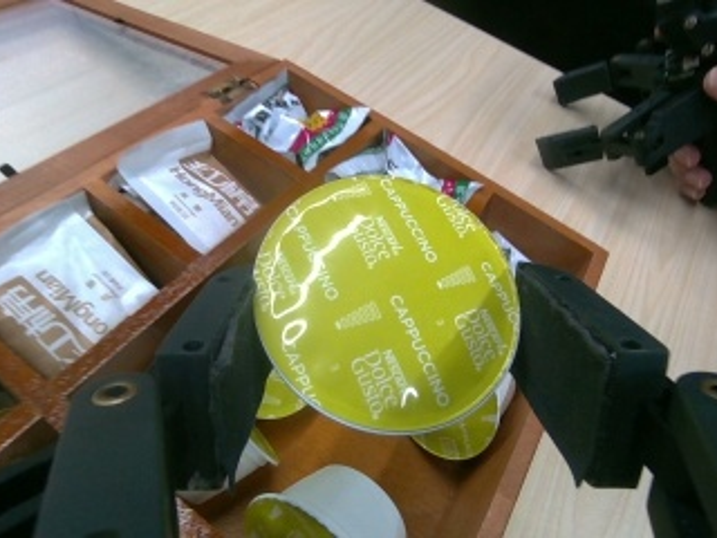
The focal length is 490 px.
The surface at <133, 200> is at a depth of 19.2 cm.
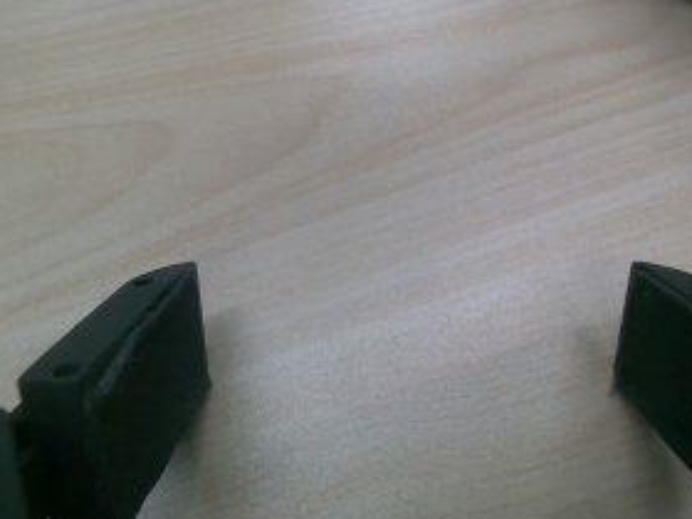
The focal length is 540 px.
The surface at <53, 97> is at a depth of 13.3 cm.
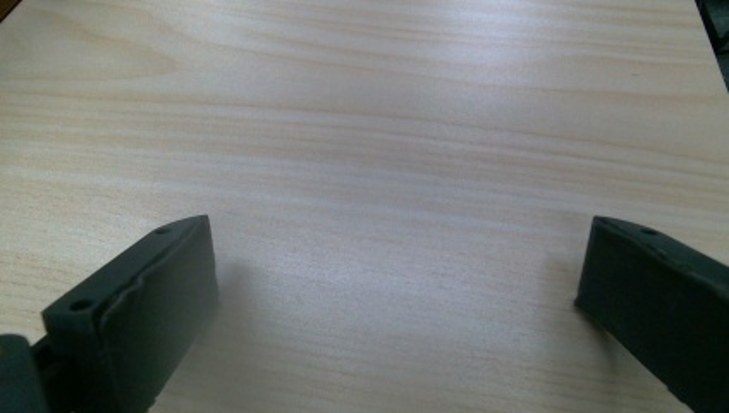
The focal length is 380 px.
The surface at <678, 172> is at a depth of 11.5 cm.
